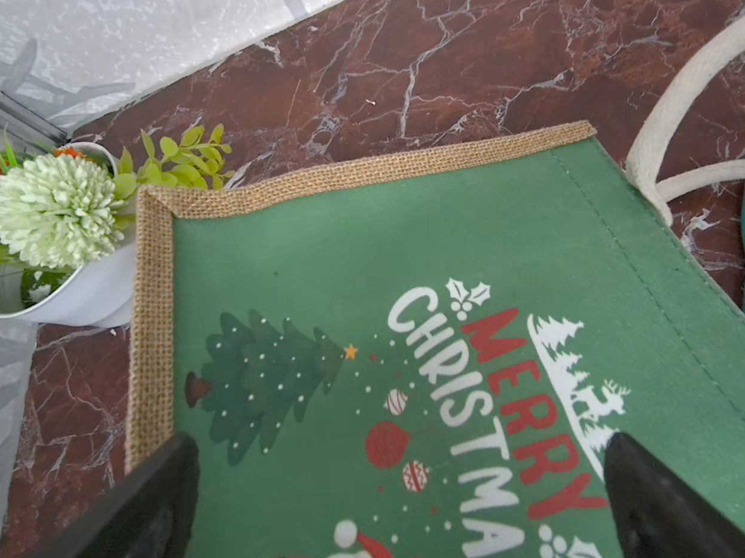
Does the flower pot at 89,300 lie left or right of the jaws?
left

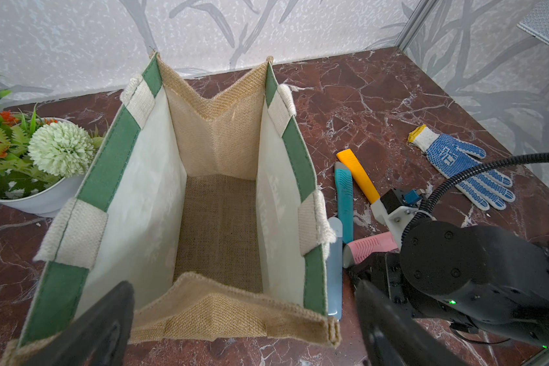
Does the flower pot at 43,204 lie left or right of the jaws?
left

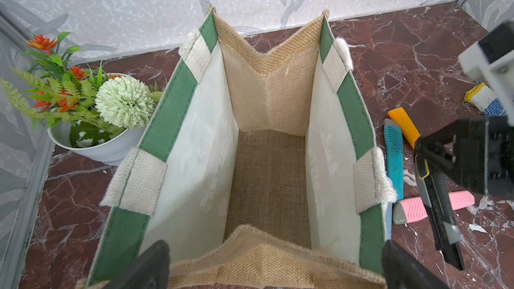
Does the flower pot at 109,152 lie left or right of the jaws?
left

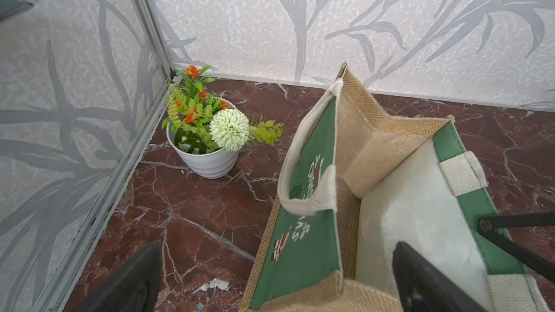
Does the flower pot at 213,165 lie left or right of the jaws?
left

